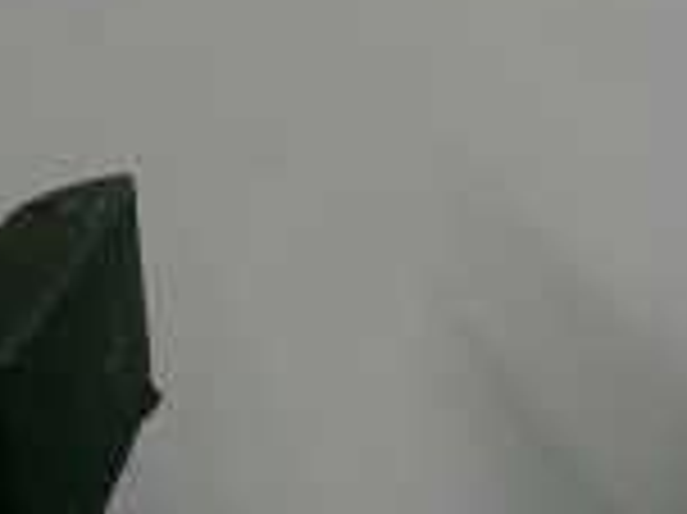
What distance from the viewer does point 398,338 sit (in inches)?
6.98

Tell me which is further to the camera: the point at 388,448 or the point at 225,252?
the point at 225,252

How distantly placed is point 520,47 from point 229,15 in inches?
2.73

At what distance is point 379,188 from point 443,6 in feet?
0.155

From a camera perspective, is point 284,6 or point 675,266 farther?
point 284,6

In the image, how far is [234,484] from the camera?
0.563 ft

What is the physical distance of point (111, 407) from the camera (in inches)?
3.67

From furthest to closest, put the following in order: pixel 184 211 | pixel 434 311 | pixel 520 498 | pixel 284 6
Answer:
pixel 284 6 → pixel 184 211 → pixel 434 311 → pixel 520 498

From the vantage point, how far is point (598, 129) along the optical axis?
188 millimetres

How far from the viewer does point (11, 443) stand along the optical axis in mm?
73

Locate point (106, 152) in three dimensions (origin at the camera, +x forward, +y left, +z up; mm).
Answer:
(218, 51, 23)

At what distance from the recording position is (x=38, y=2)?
250 millimetres

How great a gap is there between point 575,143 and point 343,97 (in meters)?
0.050

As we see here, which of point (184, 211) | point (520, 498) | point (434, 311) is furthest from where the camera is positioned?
point (184, 211)

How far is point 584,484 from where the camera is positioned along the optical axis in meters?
0.155

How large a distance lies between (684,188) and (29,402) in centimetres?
13.5

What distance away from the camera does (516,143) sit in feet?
0.628

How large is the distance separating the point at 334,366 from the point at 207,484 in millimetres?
30

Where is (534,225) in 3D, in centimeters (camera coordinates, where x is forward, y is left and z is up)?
(18.1, -3.5, 0.6)

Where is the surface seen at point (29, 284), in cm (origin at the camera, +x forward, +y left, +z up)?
(8.2, 2.6, -0.2)

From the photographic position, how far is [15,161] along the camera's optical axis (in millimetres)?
224
